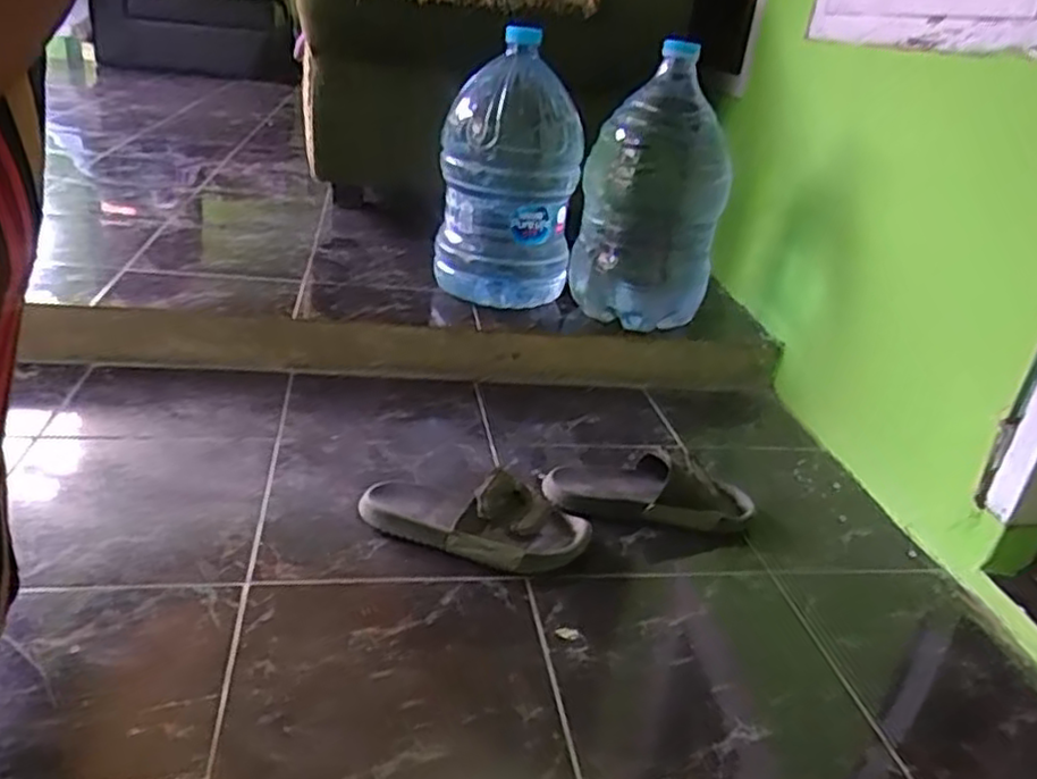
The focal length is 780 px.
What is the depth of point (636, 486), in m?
0.97
